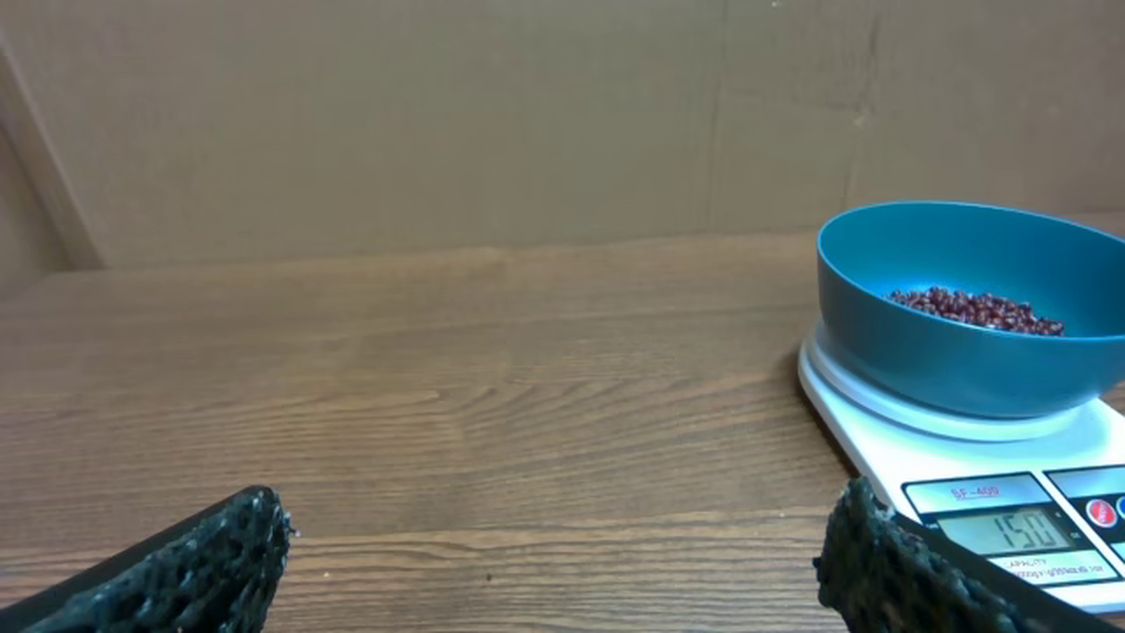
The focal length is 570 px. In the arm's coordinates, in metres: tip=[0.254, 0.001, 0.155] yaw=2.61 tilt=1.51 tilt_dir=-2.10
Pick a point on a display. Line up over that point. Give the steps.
Display: at (1013, 530)
Going straight down, the gripper lands: below the picture
Gap right in the picture ~ 0.204 m
Gap up in the picture ~ 0.113 m
Picture right, in the arm's axes = (cos(yaw), sin(yaw)) = (cos(2.61), sin(2.61)) = (-0.862, 0.507)
Picture up, in the arm's axes = (-sin(yaw), cos(yaw)) = (-0.507, -0.862)
Move = gap right * picture right + gap up * picture up = 0.204 * (-0.862, 0.507) + 0.113 * (-0.507, -0.862) = (-0.233, 0.006) m
Target = tip + move = (0.254, 0.001) + (-0.233, 0.006) = (0.021, 0.007) m
Distance to move = sqrt((-0.233)**2 + 0.006**2) = 0.233 m
Lined up before moving (within 0.02 m)? 0.233 >= 0.02, so no
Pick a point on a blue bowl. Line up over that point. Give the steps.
Blue bowl: at (1022, 255)
Going straight down, the gripper lands: below the picture
Gap right in the picture ~ 0.288 m
Gap up in the picture ~ 0.264 m
Picture right, in the arm's axes = (cos(yaw), sin(yaw)) = (cos(2.61), sin(2.61)) = (-0.862, 0.507)
Picture up, in the arm's axes = (-sin(yaw), cos(yaw)) = (-0.507, -0.862)
Move = gap right * picture right + gap up * picture up = 0.288 * (-0.862, 0.507) + 0.264 * (-0.507, -0.862) = (-0.382, -0.082) m
Target = tip + move = (0.254, 0.001) + (-0.382, -0.082) = (-0.128, -0.081) m
Distance to move = sqrt((-0.382)**2 + (-0.082)**2) = 0.391 m
Lined up before moving (within 0.02 m)? 0.391 >= 0.02, so no
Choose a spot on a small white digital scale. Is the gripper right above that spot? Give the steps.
Small white digital scale: at (1006, 482)
Going straight down, the gripper lands: below the picture
Gap right in the picture ~ 0.215 m
Gap up in the picture ~ 0.137 m
Picture right, in the arm's axes = (cos(yaw), sin(yaw)) = (cos(2.61), sin(2.61)) = (-0.862, 0.507)
Picture up, in the arm's axes = (-sin(yaw), cos(yaw)) = (-0.507, -0.862)
Move = gap right * picture right + gap up * picture up = 0.215 * (-0.862, 0.507) + 0.137 * (-0.507, -0.862) = (-0.255, -0.009) m
Target = tip + move = (0.254, 0.001) + (-0.255, -0.009) = (-0.001, -0.008) m
Distance to move = sqrt((-0.255)**2 + (-0.009)**2) = 0.255 m
Lined up (within 0.02 m)? 0.255 >= 0.02, so no
